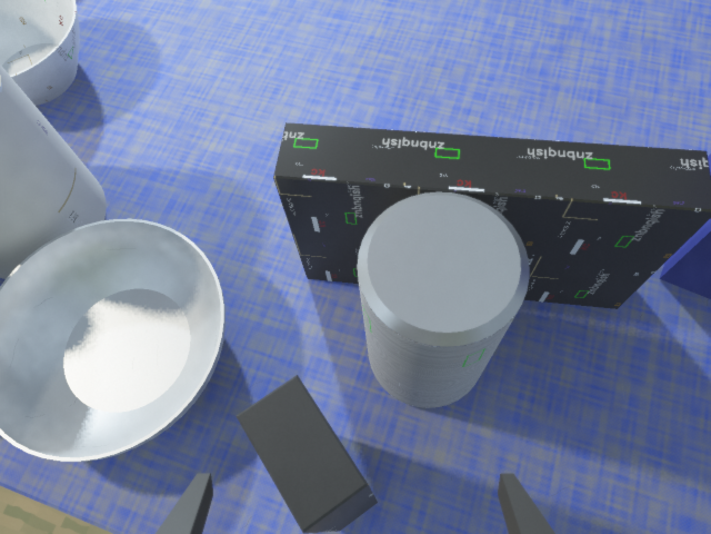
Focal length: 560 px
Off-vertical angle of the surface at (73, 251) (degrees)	28°
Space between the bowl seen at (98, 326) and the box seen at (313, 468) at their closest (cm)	5.4cm
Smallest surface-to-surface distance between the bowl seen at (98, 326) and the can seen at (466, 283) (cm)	7.6cm
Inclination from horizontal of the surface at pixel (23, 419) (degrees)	54°
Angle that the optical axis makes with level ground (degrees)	65°
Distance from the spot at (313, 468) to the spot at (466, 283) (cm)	8.5cm
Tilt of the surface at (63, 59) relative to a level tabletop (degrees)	66°
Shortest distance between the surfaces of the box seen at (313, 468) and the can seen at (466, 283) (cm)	3.6cm
